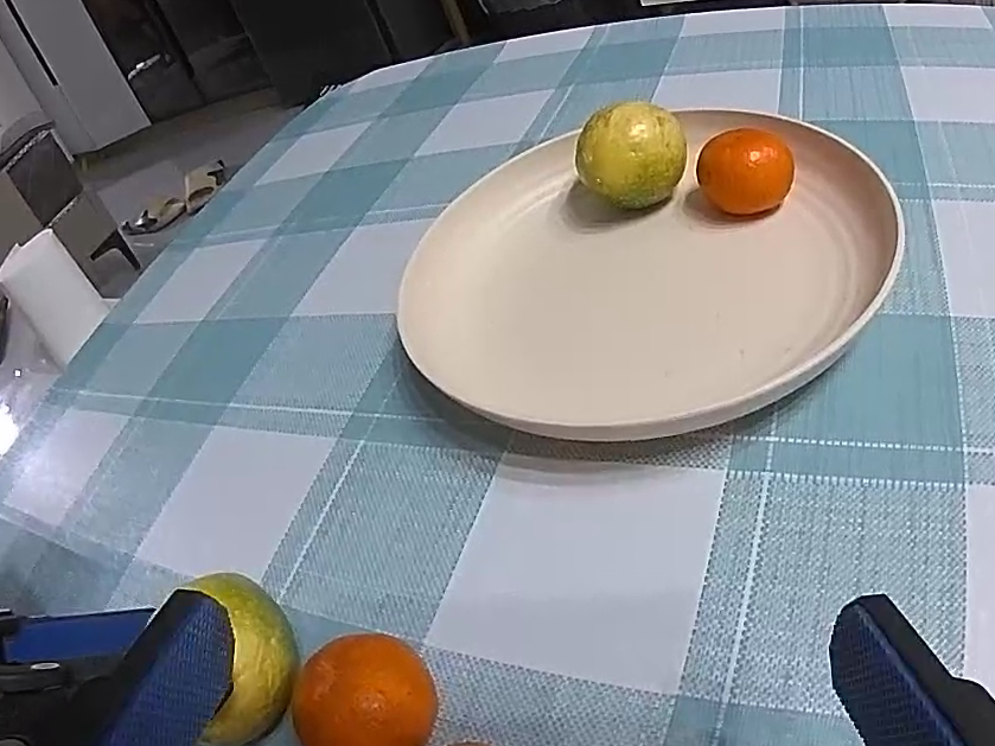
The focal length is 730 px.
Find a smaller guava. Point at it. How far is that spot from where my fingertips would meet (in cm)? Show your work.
Where the fingertips would meet: at (539, 604), depth ≈ 12.9 cm
Smaller guava: at (630, 155), depth ≈ 28.0 cm
Forward = object depth − fingertip depth = 28.0 − 12.9 = 15.1 cm
Right of the fingertips ≈ 3.8 cm
Down from the fingertips ≈ -13.6 cm
Distance = √(forward² + right² + down²) = √(15.1² + 3.8² + (-13.6)²) = 20.7 cm
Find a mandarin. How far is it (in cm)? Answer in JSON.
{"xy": [745, 171], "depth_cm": 26.7}
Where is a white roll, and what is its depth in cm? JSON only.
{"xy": [49, 292], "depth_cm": 53.0}
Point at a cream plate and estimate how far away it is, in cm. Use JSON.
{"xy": [618, 339], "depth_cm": 26.2}
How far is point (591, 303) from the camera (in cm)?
28.0
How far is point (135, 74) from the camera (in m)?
2.287
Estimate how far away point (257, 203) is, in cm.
46.9
